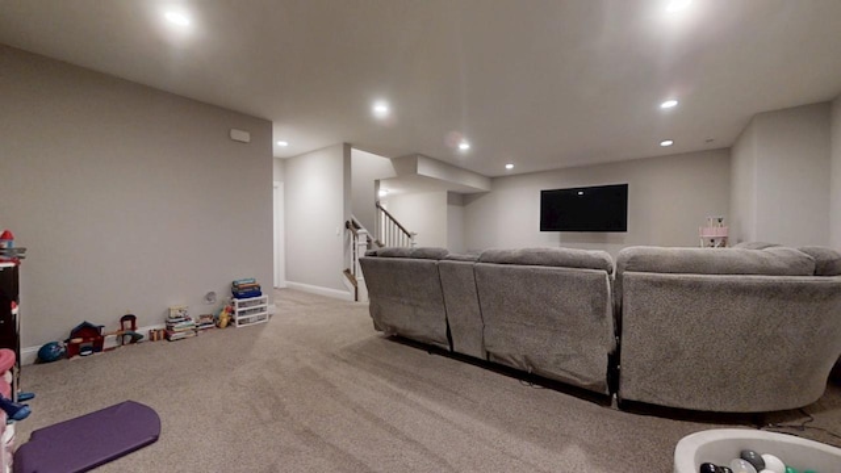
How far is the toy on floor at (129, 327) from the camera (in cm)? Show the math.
Endpoints: (130, 313), (130, 343)
True size ≈ 27.4 cm
Size in the image = 343 - 313 = 30 px
Focal length ≈ 320 px
Depth = focal length * true size / size in the image = 320 * 27.4 / 30 = 292.3 cm
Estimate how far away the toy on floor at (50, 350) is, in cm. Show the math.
Endpoints: (37, 351), (64, 351)
True size ≈ 21.1 cm
Size in the image = 64 - 37 = 27 px
Depth = focal length * true size / size in the image = 320 * 21.1 / 27 = 250.1 cm
